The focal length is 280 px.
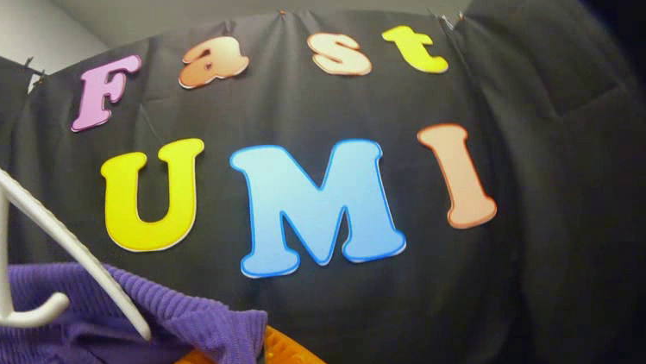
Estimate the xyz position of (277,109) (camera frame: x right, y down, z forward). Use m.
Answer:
(-0.107, -0.206, 0.668)

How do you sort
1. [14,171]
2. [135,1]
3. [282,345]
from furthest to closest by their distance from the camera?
[135,1]
[14,171]
[282,345]

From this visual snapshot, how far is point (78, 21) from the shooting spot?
1274 mm

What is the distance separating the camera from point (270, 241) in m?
0.53

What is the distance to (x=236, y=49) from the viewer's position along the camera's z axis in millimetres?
761

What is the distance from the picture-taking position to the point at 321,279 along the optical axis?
1.662ft

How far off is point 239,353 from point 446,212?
23.08 inches

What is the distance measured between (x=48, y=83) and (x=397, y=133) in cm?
136.3

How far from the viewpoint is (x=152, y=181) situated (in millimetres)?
568

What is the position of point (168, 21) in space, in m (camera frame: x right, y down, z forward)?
(-1.181, -1.634, 1.732)

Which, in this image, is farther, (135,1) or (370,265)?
(135,1)

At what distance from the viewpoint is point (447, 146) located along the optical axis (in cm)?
64.3

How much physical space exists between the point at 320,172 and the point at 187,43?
72.0 centimetres

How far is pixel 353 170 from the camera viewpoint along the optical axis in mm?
609

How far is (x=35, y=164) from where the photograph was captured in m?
0.55

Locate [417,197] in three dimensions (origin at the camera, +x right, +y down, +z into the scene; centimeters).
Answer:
(21.2, 3.4, 59.4)

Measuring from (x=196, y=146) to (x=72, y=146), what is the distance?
45.5 cm

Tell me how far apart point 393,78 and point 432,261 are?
54.9cm

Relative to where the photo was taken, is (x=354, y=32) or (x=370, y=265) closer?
(x=370, y=265)

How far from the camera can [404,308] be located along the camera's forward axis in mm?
499

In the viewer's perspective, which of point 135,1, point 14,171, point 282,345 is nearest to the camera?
point 282,345

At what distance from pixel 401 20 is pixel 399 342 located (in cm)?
115.0
